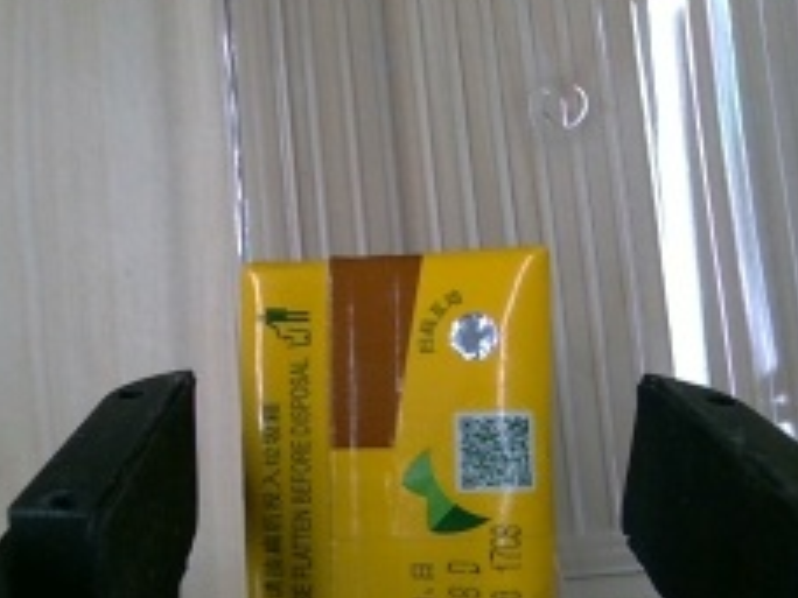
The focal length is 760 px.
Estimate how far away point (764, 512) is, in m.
0.074
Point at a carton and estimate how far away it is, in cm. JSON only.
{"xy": [404, 487], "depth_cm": 9.6}
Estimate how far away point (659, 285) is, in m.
0.205
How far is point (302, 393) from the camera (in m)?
0.098
